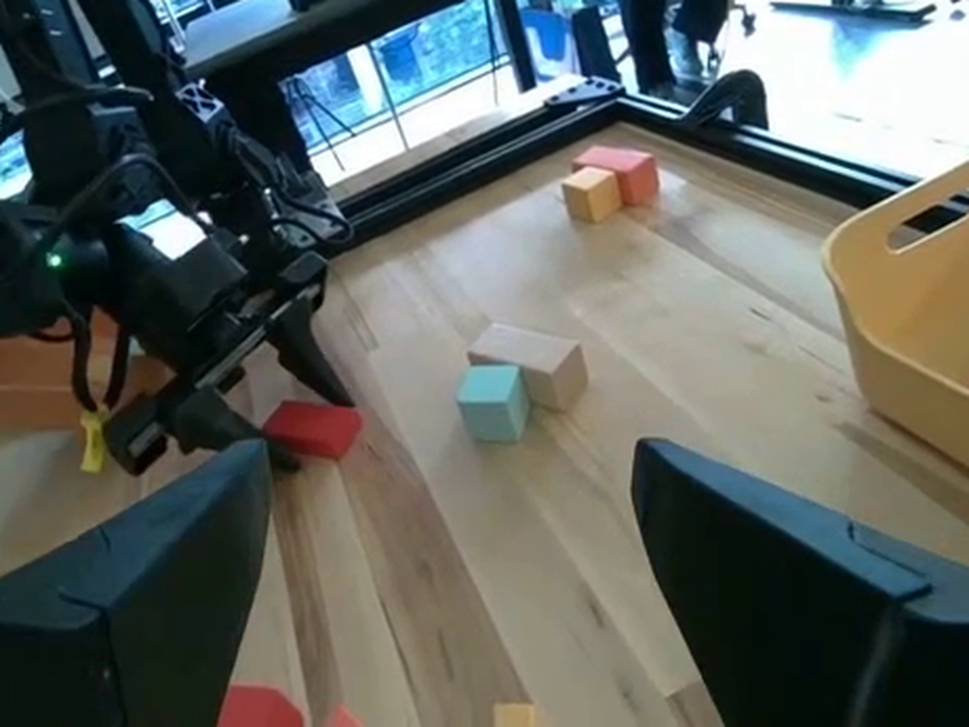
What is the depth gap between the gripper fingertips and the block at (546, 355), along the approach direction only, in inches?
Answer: 10.0 in
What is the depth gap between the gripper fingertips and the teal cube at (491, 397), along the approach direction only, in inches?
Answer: 9.2 in
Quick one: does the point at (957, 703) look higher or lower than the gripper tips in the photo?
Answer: Lower
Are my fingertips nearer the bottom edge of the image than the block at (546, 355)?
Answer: Yep
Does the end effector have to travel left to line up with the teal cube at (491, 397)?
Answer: Nope
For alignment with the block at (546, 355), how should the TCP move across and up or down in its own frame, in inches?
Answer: 2.8 in to the right; 3.1 in down
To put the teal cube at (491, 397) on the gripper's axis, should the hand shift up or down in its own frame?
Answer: Down
